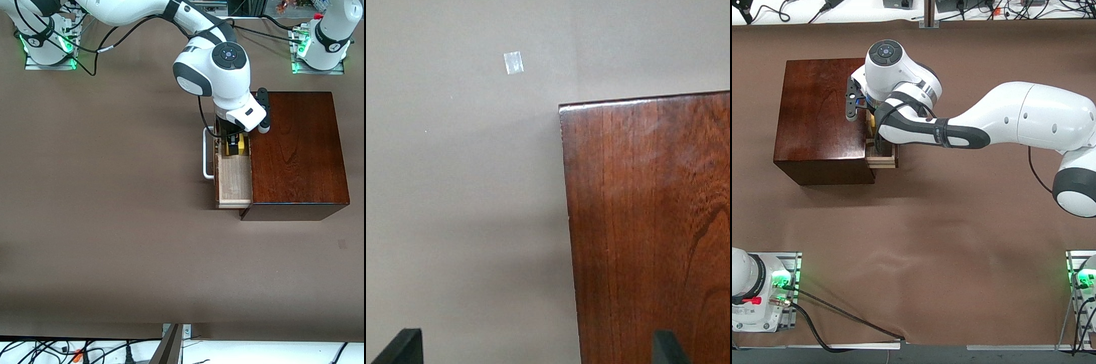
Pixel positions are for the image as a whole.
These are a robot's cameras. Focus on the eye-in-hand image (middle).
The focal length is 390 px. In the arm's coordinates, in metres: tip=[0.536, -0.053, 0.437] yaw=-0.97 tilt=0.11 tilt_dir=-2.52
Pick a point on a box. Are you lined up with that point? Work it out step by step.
Box: pixel (690, 247)
Spot straight below the gripper: (555, 176)
Error right in the picture ~ 0.142 m
Error up in the picture ~ -0.045 m
Picture right, in the arm's axes = (cos(yaw), sin(yaw)) = (cos(-0.97), sin(-0.97)) = (0.565, -0.825)
Picture up, in the arm's axes = (-sin(yaw), cos(yaw)) = (0.825, 0.565)
Move = error right * picture right + error up * picture up = 0.142 * (0.565, -0.825) + (-0.045) * (0.825, 0.565) = (0.043, -0.143) m
Goal = tip + move = (0.536, -0.053) + (0.043, -0.143) = (0.579, -0.196) m
Distance to move = sqrt(0.043**2 + (-0.143)**2) = 0.149 m
Lined up (within 0.02 m)? 0.149 >= 0.02, so no
